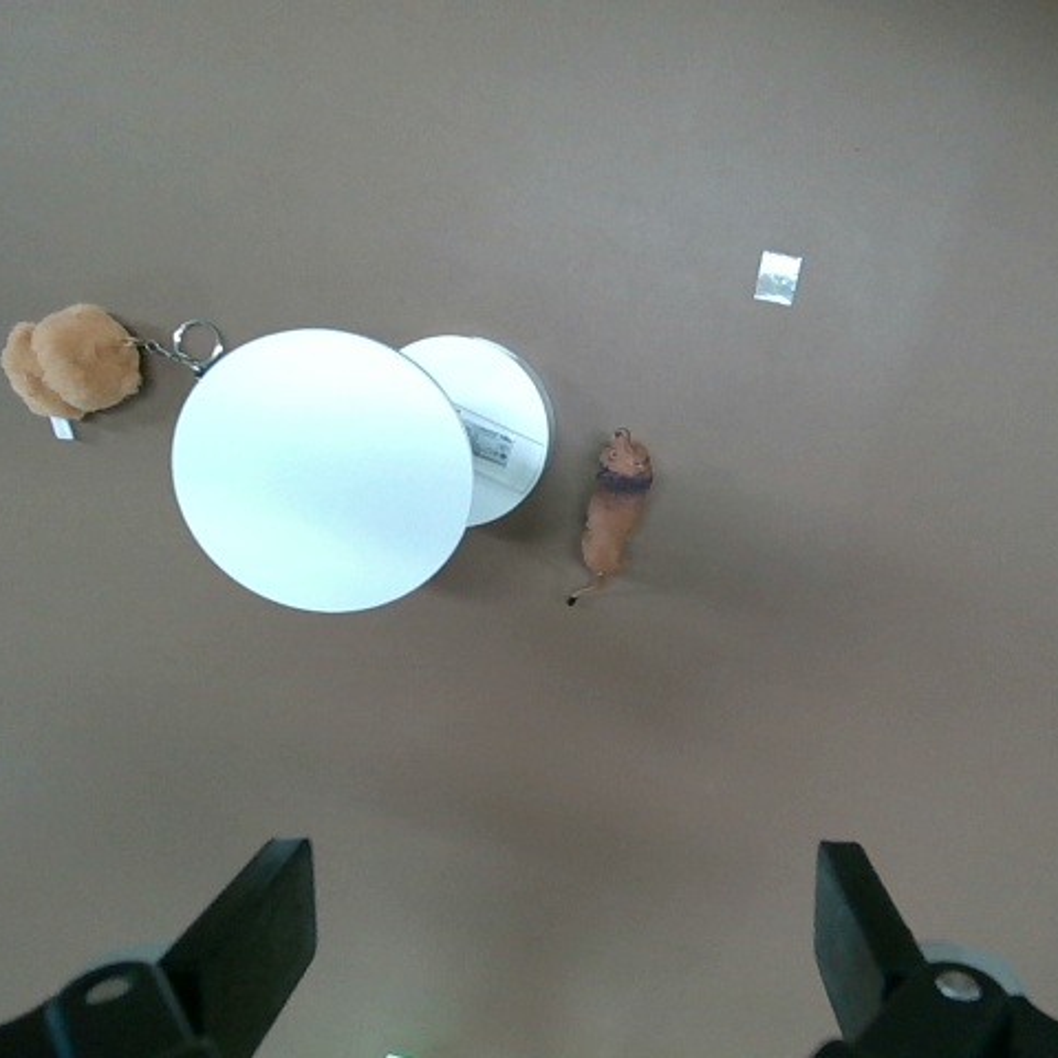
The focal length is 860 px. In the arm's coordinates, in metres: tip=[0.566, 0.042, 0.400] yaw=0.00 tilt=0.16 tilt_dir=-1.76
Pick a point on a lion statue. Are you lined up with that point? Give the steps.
Lion statue: pixel (616, 503)
Going straight down, the gripper lands at: (621, 497)
Error right in the image ≈ -0.004 m
Error up in the image ≈ -0.005 m
Image right, in the arm's axes = (cos(yaw), sin(yaw)) = (cos(0.00), sin(0.00)) = (1.000, 0.000)
Image up, in the arm's axes = (-sin(yaw), cos(yaw)) = (0.000, 1.000)
Move = error right × image right + error up × image up = -0.004 × (1.000, 0.000) + (-0.005) × (0.000, 1.000) = (-0.004, -0.005) m
Target = tip + move = (0.566, 0.042) + (-0.004, -0.005) = (0.562, 0.037) m
Distance to move = √((-0.004)² + (-0.005)²) = 0.006 m
Lined up (within 0.02 m)? 0.006 < 0.02, so yes
